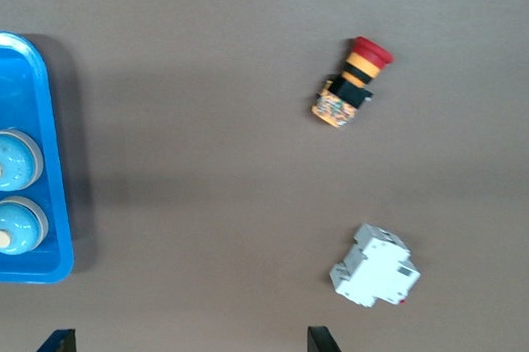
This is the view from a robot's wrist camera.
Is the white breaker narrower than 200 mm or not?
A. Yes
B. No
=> A
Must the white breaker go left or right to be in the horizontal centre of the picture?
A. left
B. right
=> A
